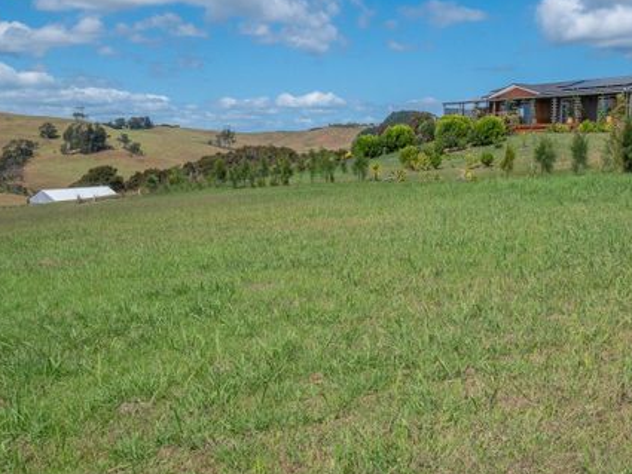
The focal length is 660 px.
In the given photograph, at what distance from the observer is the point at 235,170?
3352 centimetres

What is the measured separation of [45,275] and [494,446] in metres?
6.91

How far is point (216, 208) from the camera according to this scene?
19.0 metres

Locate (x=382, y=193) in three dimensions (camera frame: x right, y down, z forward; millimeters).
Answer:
(1939, -1232, 18875)

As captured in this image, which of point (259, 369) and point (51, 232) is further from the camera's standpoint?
point (51, 232)

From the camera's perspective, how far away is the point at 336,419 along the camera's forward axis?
11.0 feet

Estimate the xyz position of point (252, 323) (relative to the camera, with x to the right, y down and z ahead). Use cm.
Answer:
(-49, 68, 520)

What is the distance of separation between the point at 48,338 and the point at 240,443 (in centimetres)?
277

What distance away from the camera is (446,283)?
19.5 ft

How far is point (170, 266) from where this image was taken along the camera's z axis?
8219 millimetres

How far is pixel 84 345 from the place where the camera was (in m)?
5.12

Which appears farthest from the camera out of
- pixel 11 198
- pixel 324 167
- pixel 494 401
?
pixel 11 198

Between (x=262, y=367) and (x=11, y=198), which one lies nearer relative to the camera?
(x=262, y=367)

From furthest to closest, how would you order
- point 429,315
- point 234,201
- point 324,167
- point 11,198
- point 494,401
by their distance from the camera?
point 11,198 > point 324,167 > point 234,201 > point 429,315 > point 494,401

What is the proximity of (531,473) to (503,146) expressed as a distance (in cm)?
3157

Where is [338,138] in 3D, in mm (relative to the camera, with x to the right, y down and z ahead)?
(2581, -10775, 73363)

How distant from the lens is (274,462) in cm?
294

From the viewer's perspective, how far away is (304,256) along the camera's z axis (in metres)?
8.16

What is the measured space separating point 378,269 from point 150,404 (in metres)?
3.51

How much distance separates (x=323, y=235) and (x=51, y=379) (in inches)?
246

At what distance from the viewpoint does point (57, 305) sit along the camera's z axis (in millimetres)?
6507

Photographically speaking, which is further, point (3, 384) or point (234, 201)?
point (234, 201)

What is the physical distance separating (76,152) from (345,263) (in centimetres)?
7798
